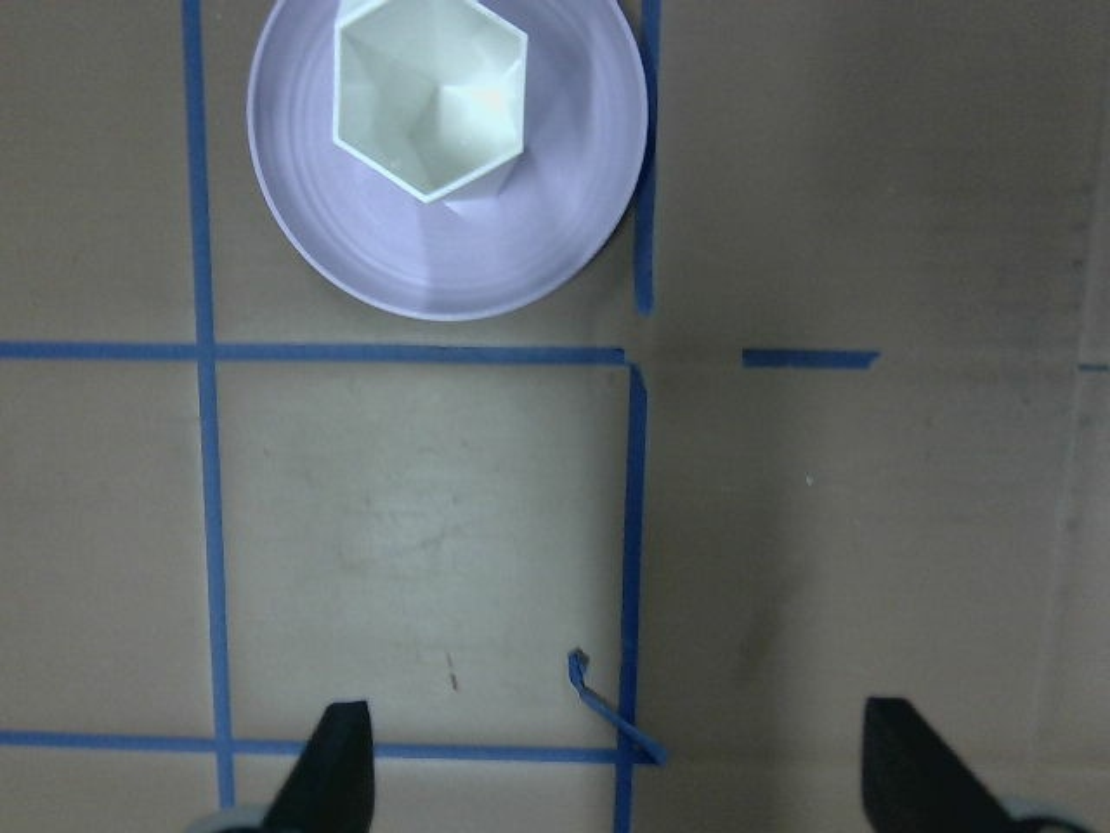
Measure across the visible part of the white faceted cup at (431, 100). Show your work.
Physical span: about 9.3 cm
Opposite edges: (335, 99), (523, 102)
Apparent span = sqrt((523 - 335)^2 + (102 - 99)^2) = 188 px
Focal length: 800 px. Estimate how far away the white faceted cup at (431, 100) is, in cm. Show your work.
Distance = focal length * physical span / apparent span = 800 * 9.3 / 188 = 39.6 cm
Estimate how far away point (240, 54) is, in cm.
41.6
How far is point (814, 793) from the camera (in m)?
0.456
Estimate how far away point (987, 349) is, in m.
0.422
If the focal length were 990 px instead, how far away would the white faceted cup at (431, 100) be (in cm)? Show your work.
Distance = focal length * physical span / apparent span = 990 * 9.3 / 188 = 49.0 cm
